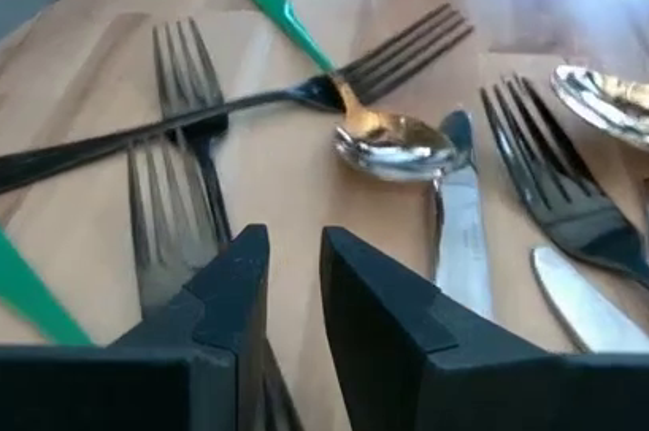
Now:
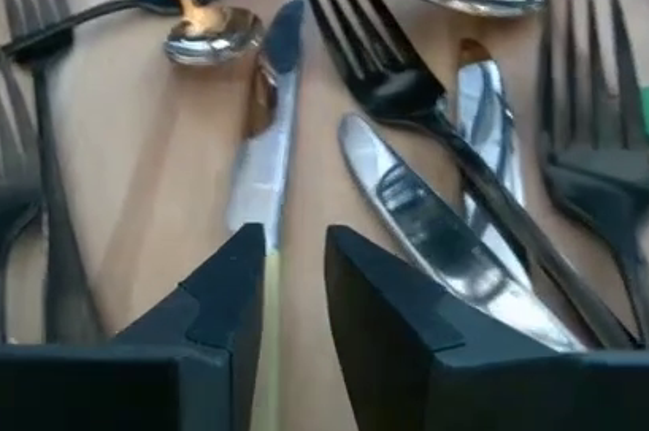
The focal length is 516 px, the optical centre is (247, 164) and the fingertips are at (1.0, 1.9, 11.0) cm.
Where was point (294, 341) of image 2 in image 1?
out of view
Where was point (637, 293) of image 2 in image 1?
out of view
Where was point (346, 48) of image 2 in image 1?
[531, 174]
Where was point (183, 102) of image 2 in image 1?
[355, 209]
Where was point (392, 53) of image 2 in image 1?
[579, 185]
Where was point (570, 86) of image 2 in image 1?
out of view
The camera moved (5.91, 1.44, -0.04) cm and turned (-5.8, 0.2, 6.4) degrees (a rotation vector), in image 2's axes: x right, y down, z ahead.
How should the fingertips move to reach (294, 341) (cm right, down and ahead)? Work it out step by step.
Same point in image 1: out of view, so can't triangulate
Estimated depth ≈ 12.2 cm
Right of the camera = (x − centre x) × depth ÷ focal length = (294 − 247) × 12.2 ÷ 516 = 1.1 cm
Down from the camera = (y − centre y) × depth ÷ focal length = (341 − 164) × 12.2 ÷ 516 = 4.2 cm
Offset = (right, down, depth) − fingertips = (1.1, 4.2, 12.2) − (1.0, 1.9, 11.0) = (0.1, 2.3, 1.2) cm
If I closed now, would that point be between the fingertips? no
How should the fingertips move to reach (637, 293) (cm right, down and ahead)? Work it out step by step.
Same point in image 1: out of view, so can't triangulate
Estimated depth ≈ 11.2 cm
Right of the camera ≈ 8.6 cm
Down from the camera ≈ 2.9 cm
Offset = (right, down, depth) − fingertips = (8.6, 2.9, 11.2) − (1.0, 1.9, 11.0) = (7.6, 1.0, 0.2) cm
If I closed now, would that point be between the fingertips? no
